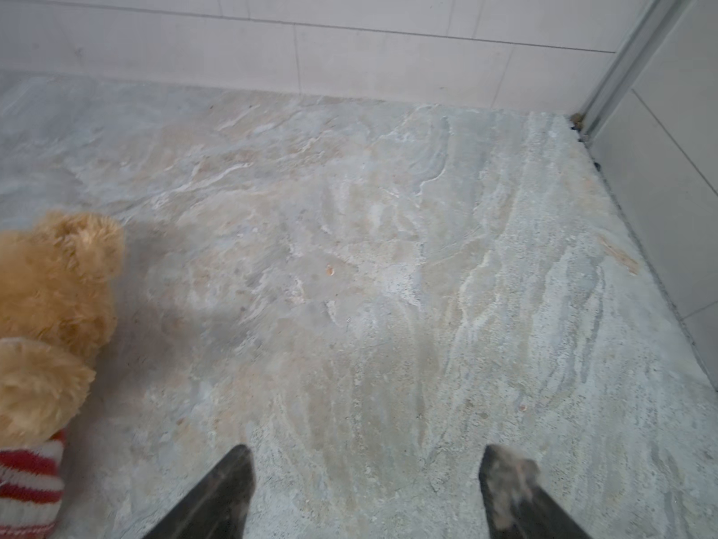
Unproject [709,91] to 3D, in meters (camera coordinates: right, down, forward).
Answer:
(0.385, -0.182, 0.347)

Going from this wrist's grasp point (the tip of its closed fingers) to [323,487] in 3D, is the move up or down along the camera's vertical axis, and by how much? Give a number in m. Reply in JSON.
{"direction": "down", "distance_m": 0.085}

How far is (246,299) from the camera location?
28.0 centimetres

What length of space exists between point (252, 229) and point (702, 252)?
0.48 metres

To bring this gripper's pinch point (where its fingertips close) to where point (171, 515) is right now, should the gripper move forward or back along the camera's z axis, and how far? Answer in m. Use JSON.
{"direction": "back", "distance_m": 0.028}

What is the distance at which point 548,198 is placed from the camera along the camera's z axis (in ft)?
1.24

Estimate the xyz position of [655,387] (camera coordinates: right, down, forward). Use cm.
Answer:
(25.5, 9.5, 25.4)

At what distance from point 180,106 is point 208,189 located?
17.5 cm

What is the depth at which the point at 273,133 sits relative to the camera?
420mm

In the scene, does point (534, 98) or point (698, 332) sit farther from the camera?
point (534, 98)

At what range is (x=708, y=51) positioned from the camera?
35.4 centimetres

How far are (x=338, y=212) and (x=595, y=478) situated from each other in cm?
31.3

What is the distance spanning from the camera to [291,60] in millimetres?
474

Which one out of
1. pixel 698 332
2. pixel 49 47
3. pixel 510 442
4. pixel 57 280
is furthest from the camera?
pixel 49 47

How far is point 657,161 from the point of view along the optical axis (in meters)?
0.39

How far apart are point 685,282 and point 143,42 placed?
0.76 meters

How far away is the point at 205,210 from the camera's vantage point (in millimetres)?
337

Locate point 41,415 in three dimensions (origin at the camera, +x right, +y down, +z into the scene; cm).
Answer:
(-14.7, 6.3, 13.7)

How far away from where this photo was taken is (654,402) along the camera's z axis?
0.25m

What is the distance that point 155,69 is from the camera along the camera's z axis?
0.49 meters

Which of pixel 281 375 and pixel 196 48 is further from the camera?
pixel 196 48

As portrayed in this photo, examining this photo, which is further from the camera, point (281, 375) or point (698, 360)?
point (698, 360)

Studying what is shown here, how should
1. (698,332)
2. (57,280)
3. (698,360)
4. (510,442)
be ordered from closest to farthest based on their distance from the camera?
(57,280), (510,442), (698,360), (698,332)

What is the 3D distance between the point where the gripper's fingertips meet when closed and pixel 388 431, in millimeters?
148

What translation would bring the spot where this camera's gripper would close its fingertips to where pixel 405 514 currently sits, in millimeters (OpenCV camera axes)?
(33, 99, 105)

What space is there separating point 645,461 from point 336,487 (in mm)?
235

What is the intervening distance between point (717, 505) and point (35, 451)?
0.45 meters
